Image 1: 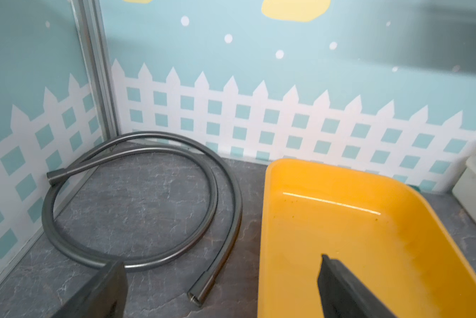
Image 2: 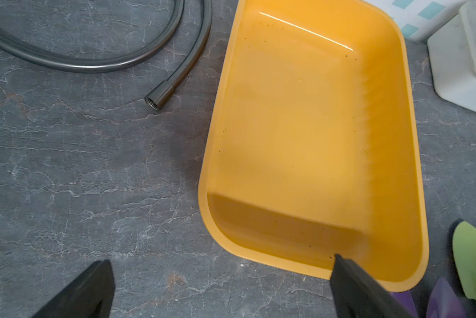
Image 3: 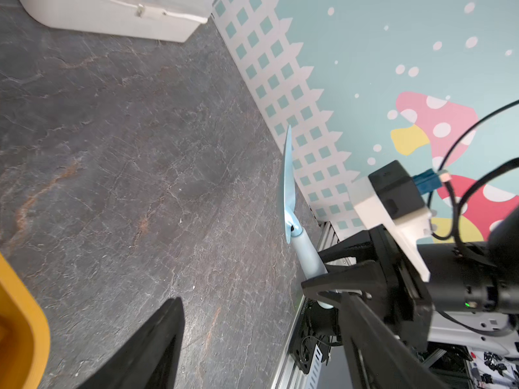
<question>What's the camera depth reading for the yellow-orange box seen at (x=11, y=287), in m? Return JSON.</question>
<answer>{"value_m": 0.149}</answer>
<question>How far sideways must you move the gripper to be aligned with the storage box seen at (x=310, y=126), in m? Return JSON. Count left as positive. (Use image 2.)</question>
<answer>{"left_m": -0.131}</answer>
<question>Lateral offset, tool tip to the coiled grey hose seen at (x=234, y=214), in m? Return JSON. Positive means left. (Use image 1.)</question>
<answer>{"left_m": -0.027}</answer>
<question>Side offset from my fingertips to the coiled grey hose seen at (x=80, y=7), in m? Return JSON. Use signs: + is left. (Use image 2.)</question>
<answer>{"left_m": 0.182}</answer>
